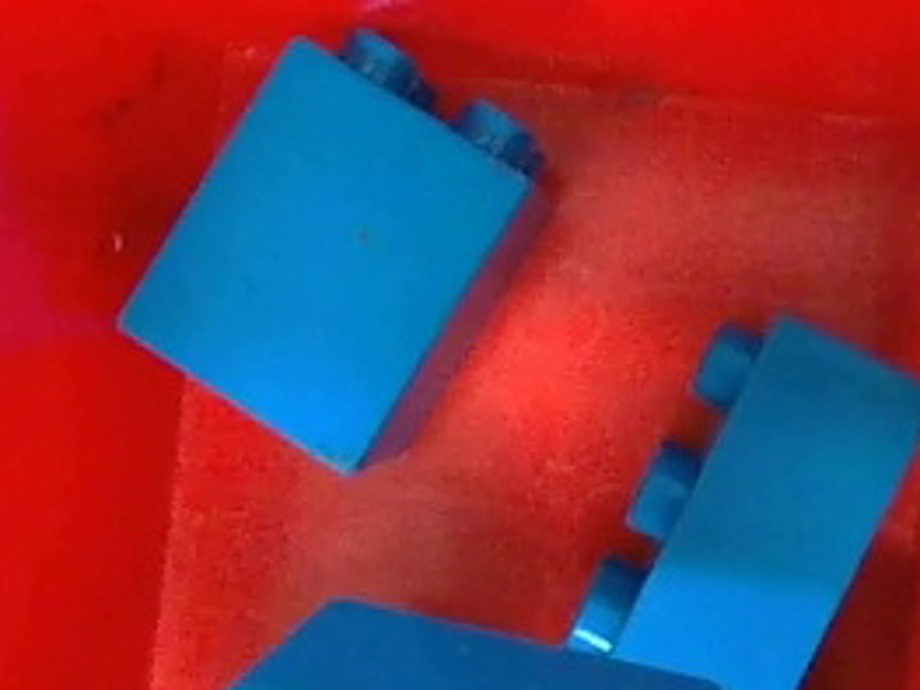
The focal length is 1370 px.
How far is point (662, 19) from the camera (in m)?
0.139
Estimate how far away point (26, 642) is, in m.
0.149
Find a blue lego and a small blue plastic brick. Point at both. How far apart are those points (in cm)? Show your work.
Blue lego: at (344, 246), depth ≈ 15.0 cm
Small blue plastic brick: at (764, 527), depth ≈ 14.5 cm
Difference in the image plane ≈ 5.4 cm
Depth difference = 15.0 - 14.5 = 0.5 cm
Straight-line distance = √(difference in the image plane² + depth difference²) = √(5.4² + 0.5²) = 5.4 cm
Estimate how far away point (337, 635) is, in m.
0.099
